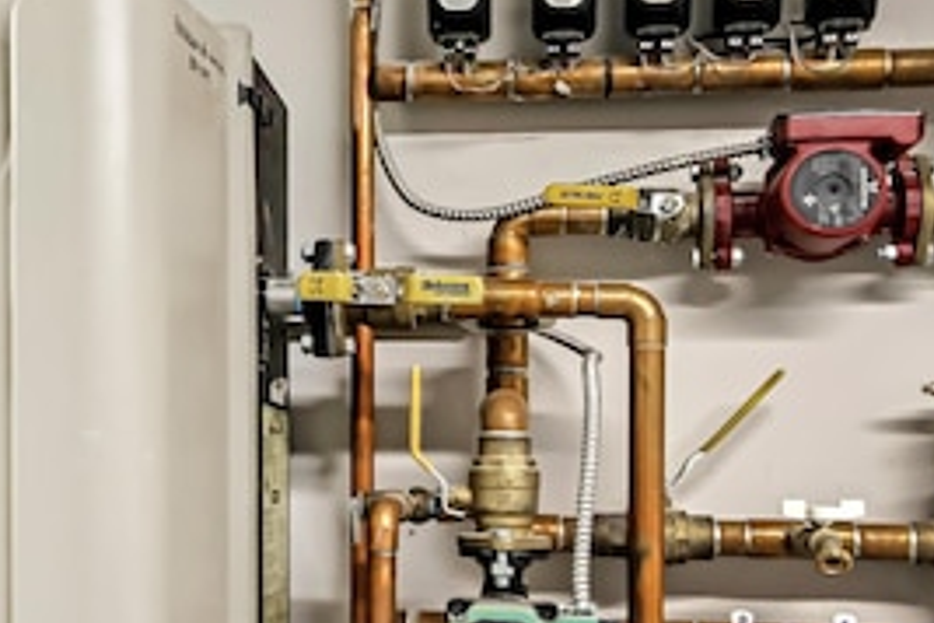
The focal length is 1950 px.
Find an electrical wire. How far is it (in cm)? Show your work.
Pixel: (540, 201)
Edges: (393, 190), (767, 148)
Size in the image = sqrt((767 - 393)^2 + (190 - 148)^2) = 376 px
Physical size: about 30.2 cm
Distance = focal length * physical size / size in the image = 1950 * 30.2 / 376 = 156.6 cm
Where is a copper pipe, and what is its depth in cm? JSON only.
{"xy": [369, 246], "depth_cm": 157.8}
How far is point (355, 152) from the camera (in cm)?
157.8
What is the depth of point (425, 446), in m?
1.60
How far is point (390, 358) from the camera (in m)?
1.61
